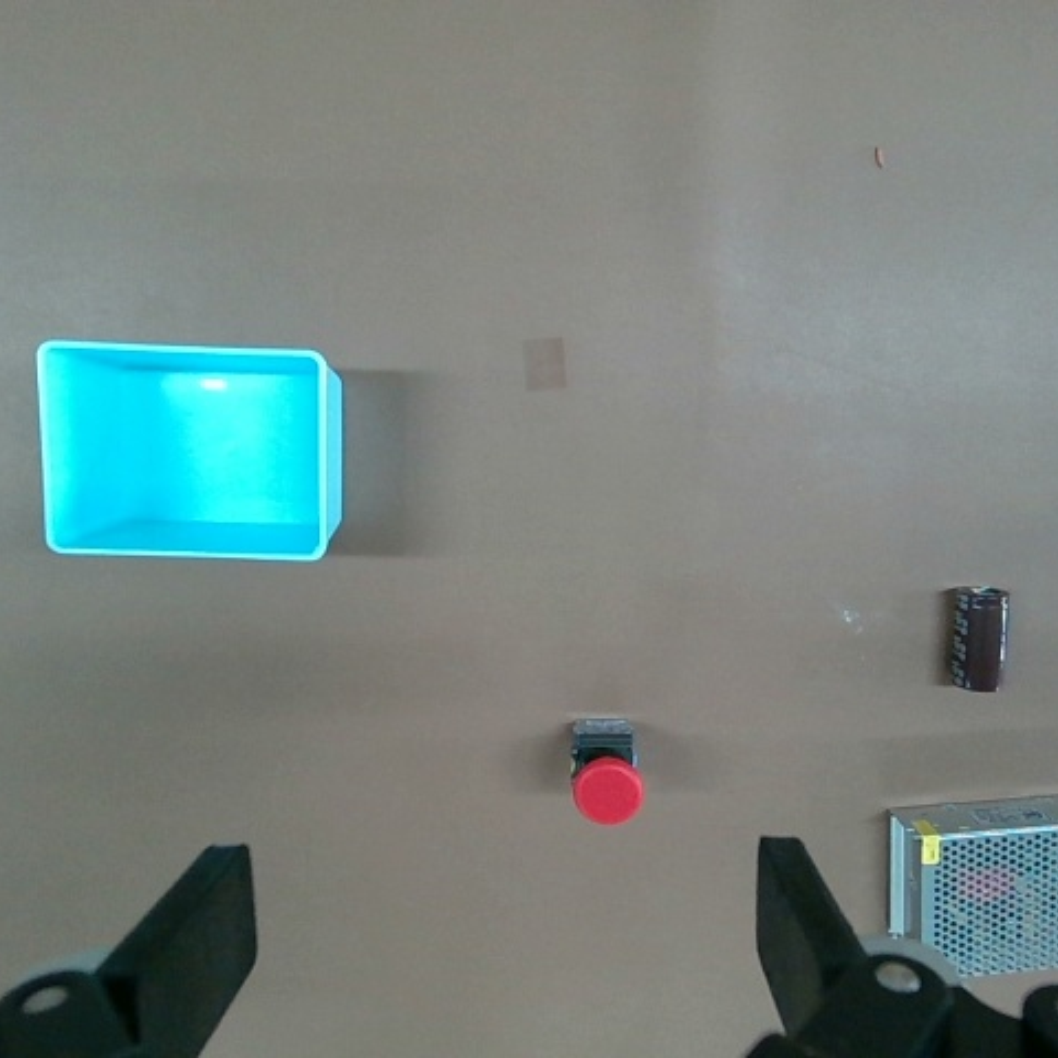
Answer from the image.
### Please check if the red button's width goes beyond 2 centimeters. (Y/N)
Y

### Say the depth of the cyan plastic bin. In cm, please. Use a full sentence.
Measured from the camera, the cyan plastic bin is 51.2 centimeters away.

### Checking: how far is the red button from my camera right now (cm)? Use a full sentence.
The camera's distance to the red button comes out to 47.9 centimeters.

